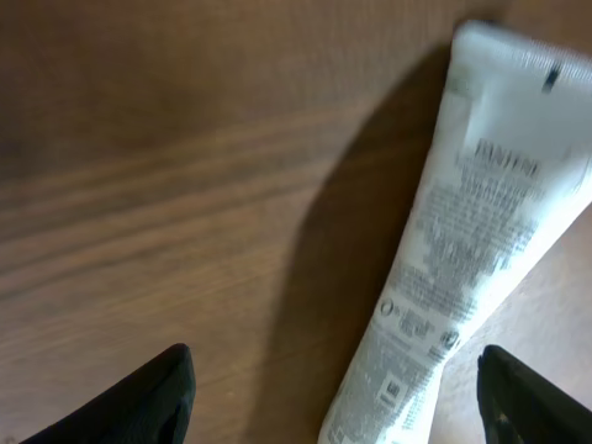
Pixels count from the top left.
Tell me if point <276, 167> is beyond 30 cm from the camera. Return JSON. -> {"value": false}
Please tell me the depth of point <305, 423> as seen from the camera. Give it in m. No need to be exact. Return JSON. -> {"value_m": 0.20}
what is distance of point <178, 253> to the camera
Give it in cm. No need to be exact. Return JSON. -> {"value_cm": 16}
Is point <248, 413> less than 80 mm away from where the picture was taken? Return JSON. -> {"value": false}
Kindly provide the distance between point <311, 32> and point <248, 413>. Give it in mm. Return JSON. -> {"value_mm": 166}
